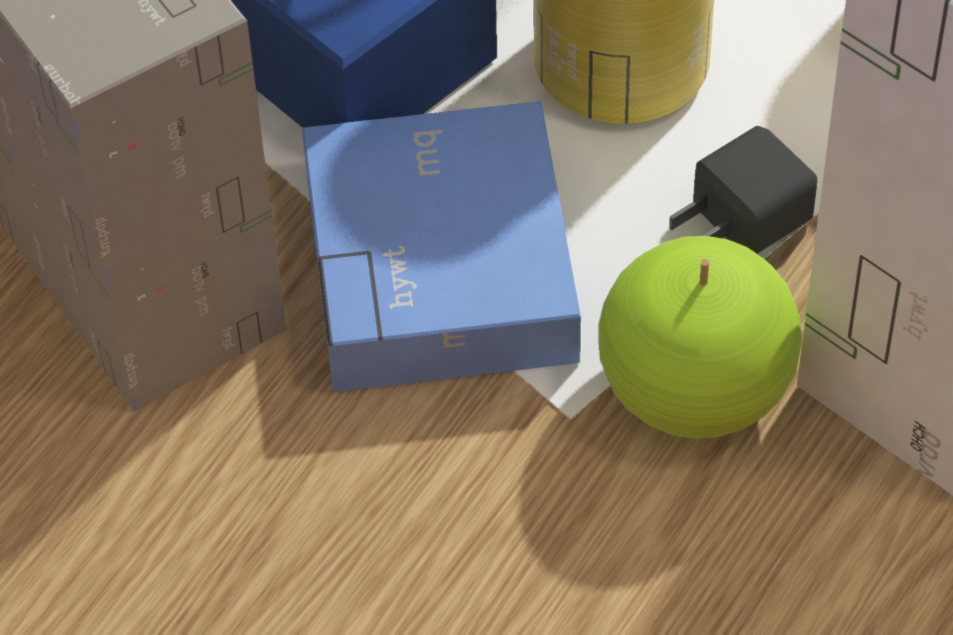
What's the distance from my viewpoint to the spot at (729, 142)? Reply in plain English.
Approximately 95.4 cm.

Quick one: depth of the plug located at (751, 190)? Reply in plain English.
Around 94.0 cm.

Could you check if the spot at (579, 627) is closer to the camera than 68 cm?
Nope

Could you work out the distance between the spot at (729, 142) and the spot at (670, 256)? Reply in plain English.
approx 8.2 cm

How much is the distance from the box located at (441, 246) to the spot at (605, 184)? Reply in plain English.
Estimated: 7.6 cm.

